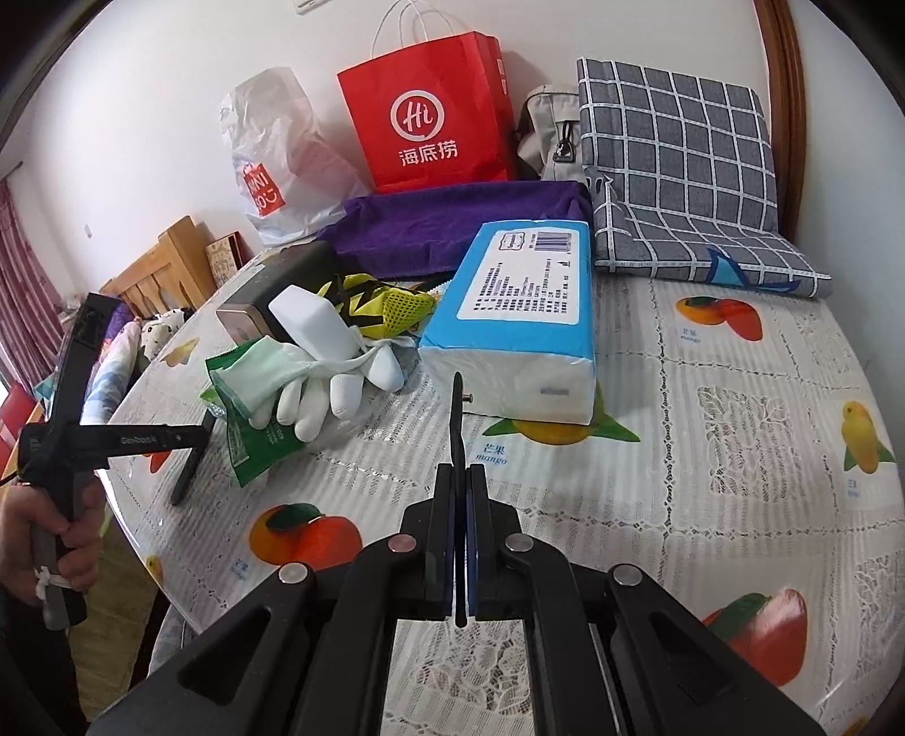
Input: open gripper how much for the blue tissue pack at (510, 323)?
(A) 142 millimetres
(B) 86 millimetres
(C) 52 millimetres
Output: B
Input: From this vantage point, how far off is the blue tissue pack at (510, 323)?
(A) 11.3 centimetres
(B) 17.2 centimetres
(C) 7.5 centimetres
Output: B
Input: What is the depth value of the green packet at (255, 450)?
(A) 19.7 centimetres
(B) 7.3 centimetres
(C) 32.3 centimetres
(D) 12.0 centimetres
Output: A
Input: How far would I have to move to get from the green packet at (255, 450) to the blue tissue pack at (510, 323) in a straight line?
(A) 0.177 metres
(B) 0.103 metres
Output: A
